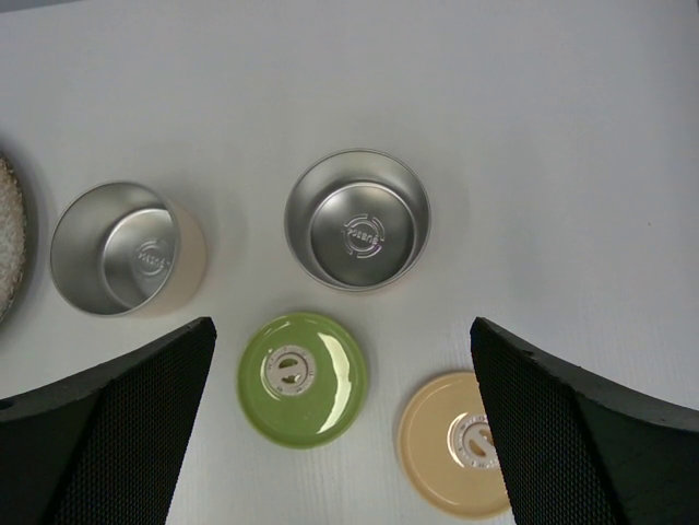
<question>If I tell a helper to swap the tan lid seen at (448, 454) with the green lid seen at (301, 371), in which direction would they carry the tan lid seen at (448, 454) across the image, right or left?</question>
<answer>left</answer>
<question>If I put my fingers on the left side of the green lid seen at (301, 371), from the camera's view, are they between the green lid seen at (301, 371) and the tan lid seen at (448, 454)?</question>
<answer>no</answer>
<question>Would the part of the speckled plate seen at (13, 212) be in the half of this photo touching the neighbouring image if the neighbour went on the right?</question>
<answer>no</answer>
